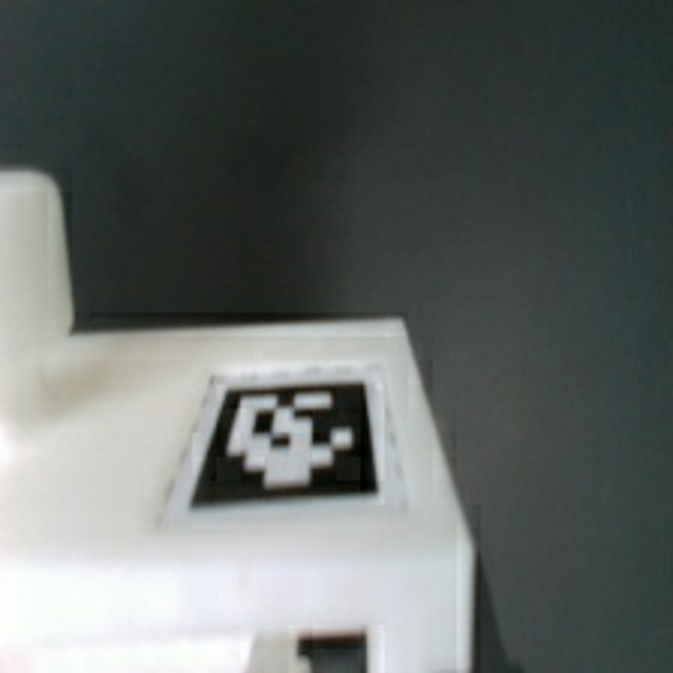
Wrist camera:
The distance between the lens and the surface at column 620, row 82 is 0.122 m.
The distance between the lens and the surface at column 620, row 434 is 0.146 m.
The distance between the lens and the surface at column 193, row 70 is 0.114 m.
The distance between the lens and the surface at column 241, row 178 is 0.120 m.
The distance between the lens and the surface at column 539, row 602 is 0.159 m.
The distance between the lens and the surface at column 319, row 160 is 0.121 m.
